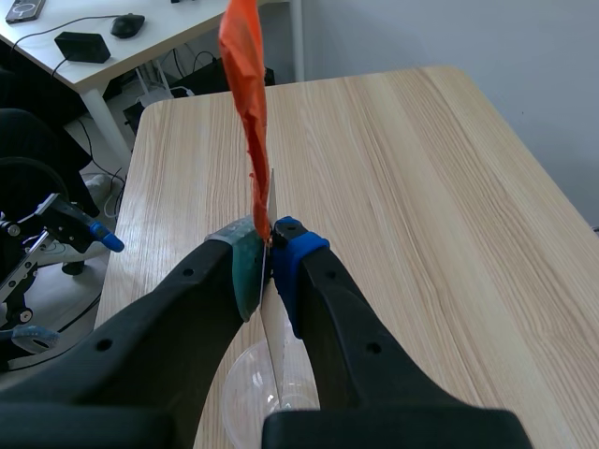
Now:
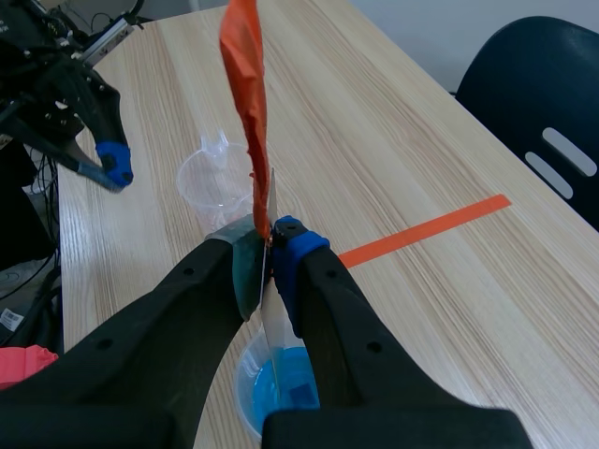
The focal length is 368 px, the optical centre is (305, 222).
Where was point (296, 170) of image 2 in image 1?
hidden
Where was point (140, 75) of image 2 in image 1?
[222, 156]
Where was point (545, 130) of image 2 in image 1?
out of view
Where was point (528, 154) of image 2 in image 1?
out of view
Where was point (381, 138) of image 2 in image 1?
[509, 320]
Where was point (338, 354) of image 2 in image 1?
on the gripper
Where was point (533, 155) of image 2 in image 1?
out of view
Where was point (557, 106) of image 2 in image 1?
out of view
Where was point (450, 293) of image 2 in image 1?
out of view
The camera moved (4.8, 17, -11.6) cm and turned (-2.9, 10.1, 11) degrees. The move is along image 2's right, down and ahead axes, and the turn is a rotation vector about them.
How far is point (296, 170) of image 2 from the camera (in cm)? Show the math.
Match in image 1: hidden, so can't triangulate
Depth ≈ 50.5 cm
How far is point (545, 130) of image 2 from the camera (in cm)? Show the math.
Match in image 1: out of view, so can't triangulate
Depth ≈ 61.0 cm
